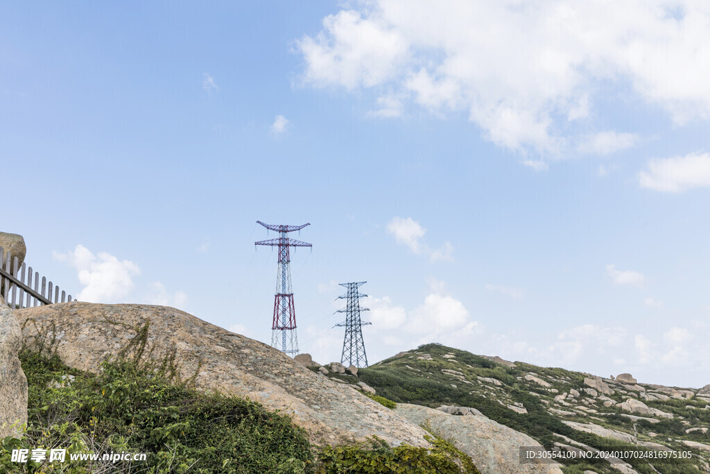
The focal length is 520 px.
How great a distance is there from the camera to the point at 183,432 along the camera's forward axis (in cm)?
621

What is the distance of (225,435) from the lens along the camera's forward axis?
651 cm

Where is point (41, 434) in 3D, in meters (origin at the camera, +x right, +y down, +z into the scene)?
(-3.48, 2.20, 5.76)

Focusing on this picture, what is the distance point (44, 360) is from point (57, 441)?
3.83 m

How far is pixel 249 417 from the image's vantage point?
6977 millimetres

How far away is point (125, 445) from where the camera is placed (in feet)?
17.8

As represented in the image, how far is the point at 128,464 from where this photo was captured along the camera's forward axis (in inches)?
215

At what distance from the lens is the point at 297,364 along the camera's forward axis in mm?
9531

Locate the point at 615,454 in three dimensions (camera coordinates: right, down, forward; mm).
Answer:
(7012, 5845, 13930)

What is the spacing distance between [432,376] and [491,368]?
7266mm

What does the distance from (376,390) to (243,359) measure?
12319mm

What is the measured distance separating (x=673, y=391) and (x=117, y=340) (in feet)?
114

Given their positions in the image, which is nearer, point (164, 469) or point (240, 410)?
point (164, 469)

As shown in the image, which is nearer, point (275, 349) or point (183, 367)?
point (183, 367)

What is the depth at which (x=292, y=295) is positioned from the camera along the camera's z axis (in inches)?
1537

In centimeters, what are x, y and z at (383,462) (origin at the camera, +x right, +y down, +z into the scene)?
(36, 292, 670)

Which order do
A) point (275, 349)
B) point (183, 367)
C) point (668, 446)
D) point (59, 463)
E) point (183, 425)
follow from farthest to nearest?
point (668, 446) > point (275, 349) > point (183, 367) > point (183, 425) > point (59, 463)

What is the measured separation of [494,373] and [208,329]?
23563 mm

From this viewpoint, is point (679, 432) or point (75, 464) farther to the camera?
point (679, 432)

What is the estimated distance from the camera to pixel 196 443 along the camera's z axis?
6.29 meters

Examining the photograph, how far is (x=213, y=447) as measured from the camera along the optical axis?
6156mm

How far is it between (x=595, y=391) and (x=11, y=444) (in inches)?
1203

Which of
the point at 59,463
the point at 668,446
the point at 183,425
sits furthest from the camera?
the point at 668,446
